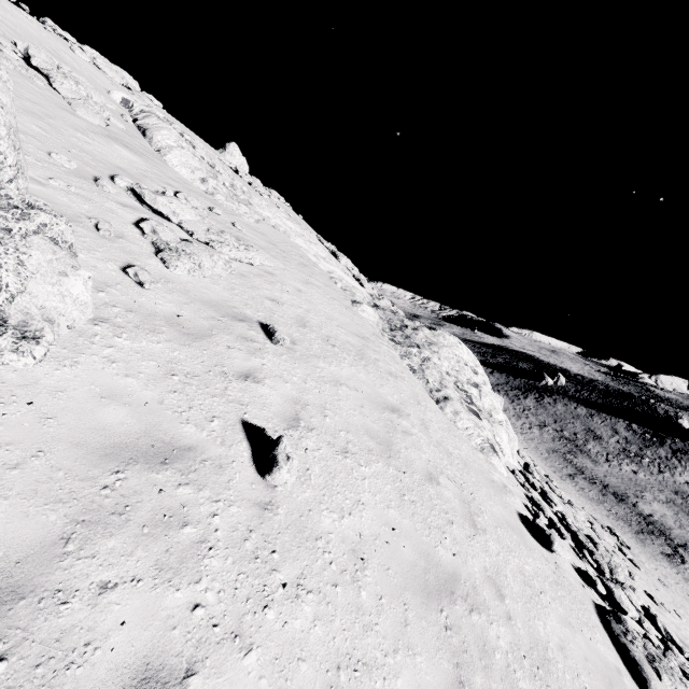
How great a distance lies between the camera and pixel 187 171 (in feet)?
48.8

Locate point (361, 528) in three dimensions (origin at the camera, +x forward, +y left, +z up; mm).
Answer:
(4785, -232, -2550)

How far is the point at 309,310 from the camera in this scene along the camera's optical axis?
1108cm

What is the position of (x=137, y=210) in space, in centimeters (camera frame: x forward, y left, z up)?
(891, 536, 347)

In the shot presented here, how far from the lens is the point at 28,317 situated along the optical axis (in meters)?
4.00

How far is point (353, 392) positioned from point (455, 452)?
3.68m

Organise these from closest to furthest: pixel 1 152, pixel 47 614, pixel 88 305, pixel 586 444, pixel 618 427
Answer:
pixel 47 614 < pixel 88 305 < pixel 1 152 < pixel 586 444 < pixel 618 427

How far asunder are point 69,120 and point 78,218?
23.0 feet

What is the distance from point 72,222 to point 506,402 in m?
63.9

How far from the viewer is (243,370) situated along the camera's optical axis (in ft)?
20.0

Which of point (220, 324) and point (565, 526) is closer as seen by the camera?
point (220, 324)

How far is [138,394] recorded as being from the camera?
14.1 ft

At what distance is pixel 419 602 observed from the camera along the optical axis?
4359 mm

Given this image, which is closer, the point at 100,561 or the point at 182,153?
the point at 100,561

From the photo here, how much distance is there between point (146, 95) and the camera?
23984 mm

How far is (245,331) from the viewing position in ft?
24.0

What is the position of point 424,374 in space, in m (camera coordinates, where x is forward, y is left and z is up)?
(13.48, -3.14, -1.16)

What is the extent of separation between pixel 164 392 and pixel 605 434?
2720 inches

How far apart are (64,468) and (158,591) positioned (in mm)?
1393

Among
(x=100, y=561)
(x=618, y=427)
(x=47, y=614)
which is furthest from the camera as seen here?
(x=618, y=427)

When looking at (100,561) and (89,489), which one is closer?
(100,561)

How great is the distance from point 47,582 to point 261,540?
1803 millimetres

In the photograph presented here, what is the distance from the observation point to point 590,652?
614cm
